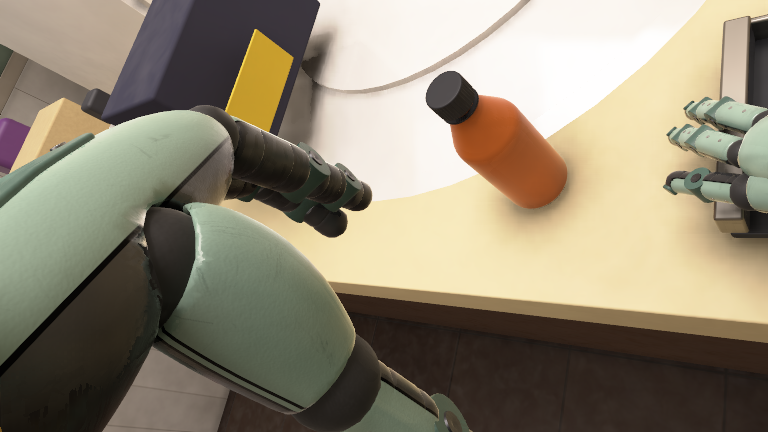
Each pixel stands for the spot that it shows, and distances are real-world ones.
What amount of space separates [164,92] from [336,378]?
1.518ft

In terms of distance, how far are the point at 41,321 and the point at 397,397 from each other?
0.208 feet

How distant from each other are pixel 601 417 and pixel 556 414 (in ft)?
0.34

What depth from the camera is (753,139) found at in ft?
0.78

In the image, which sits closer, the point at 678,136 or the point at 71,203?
the point at 71,203

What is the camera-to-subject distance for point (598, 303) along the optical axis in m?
0.35

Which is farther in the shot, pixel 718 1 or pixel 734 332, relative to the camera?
pixel 718 1

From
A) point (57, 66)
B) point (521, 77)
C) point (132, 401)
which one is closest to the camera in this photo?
point (521, 77)

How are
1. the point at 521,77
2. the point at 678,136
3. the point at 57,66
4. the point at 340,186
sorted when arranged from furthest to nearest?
the point at 57,66 → the point at 521,77 → the point at 678,136 → the point at 340,186

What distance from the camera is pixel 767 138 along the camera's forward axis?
0.755ft

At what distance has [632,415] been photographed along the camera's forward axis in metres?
1.11

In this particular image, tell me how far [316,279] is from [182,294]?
0.02 metres

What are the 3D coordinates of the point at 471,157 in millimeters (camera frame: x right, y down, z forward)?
(60, -40, 352)

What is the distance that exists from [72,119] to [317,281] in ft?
2.89

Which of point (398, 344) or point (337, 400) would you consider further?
point (398, 344)

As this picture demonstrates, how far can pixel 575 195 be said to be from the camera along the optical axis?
0.39 metres

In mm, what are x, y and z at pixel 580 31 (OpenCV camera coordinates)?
(166, -156, 431)

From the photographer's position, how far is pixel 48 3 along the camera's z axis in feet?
3.00

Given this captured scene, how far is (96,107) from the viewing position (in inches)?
26.23

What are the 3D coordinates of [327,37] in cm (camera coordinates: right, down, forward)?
(-7.3, -23.1, 66.2)

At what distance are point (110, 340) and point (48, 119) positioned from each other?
91.0 cm

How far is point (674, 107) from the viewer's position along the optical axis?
1.212 feet

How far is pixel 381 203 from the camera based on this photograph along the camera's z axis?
20.89 inches
